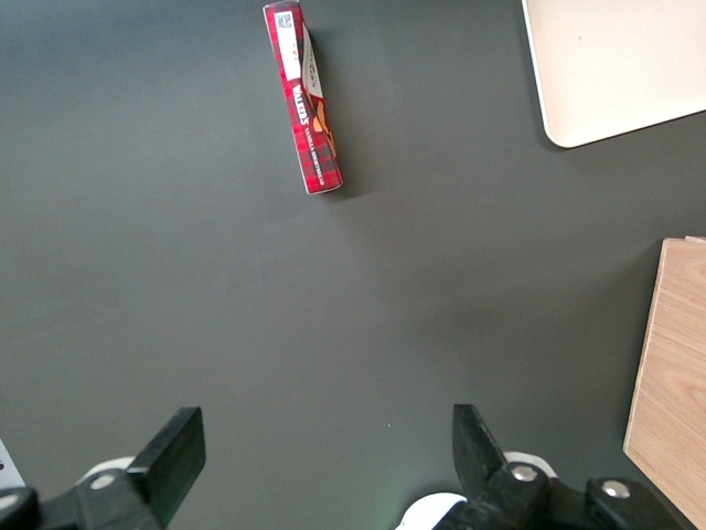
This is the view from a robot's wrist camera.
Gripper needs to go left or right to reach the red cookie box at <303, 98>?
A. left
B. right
A. left

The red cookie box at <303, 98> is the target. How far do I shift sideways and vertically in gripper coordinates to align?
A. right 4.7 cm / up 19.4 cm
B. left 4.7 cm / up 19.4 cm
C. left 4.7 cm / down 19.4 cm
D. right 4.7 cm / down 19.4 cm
B. left 4.7 cm / up 19.4 cm

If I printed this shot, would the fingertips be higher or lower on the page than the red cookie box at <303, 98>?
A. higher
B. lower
B. lower

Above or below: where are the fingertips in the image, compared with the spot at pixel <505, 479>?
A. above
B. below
A. above

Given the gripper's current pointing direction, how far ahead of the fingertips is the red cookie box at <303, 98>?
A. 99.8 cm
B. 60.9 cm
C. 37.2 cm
C. 37.2 cm

